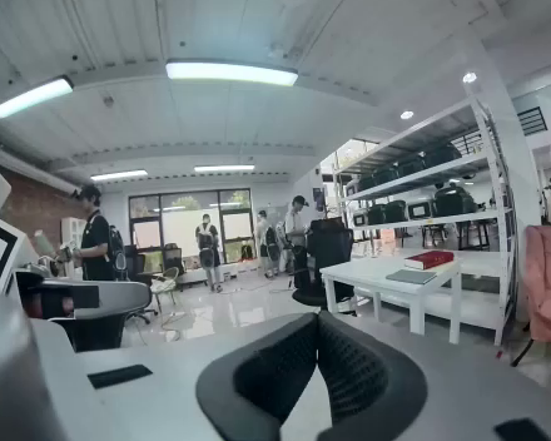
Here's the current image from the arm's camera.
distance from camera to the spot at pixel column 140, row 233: 537.2 cm
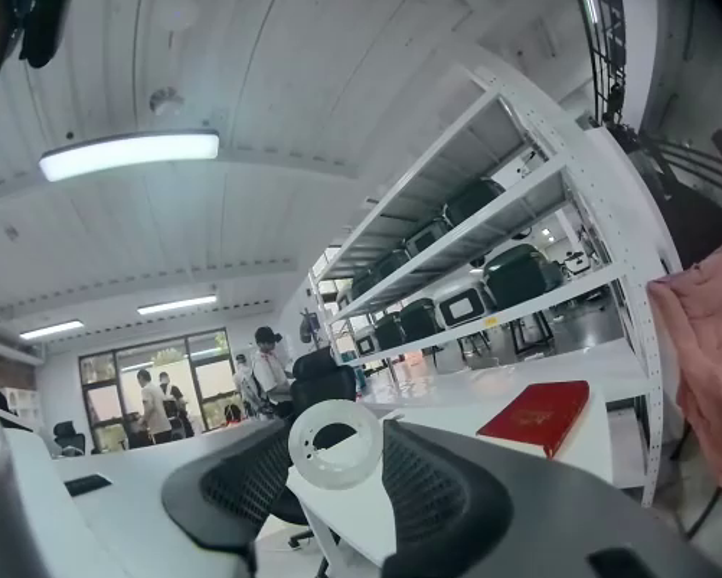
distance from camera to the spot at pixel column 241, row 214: 236.1 cm
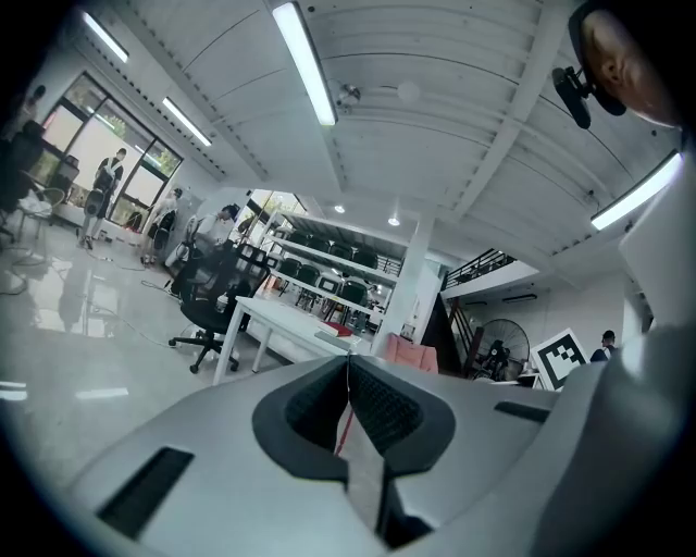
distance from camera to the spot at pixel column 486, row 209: 200.6 cm
